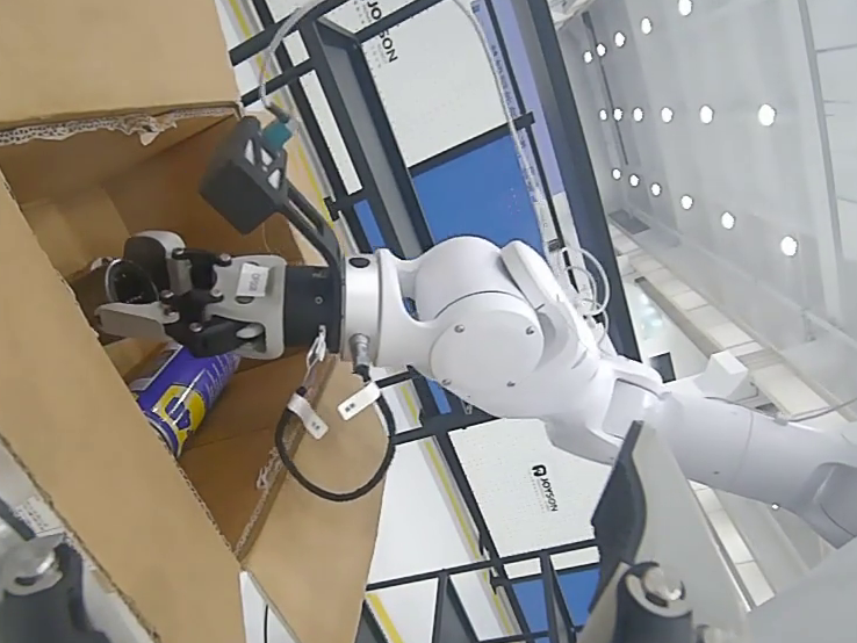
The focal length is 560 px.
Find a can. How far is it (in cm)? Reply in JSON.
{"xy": [177, 394], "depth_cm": 43.1}
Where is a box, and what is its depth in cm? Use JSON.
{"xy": [69, 11], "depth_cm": 26.4}
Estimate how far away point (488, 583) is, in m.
3.565
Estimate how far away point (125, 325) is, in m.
0.350
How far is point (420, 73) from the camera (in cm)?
278.0
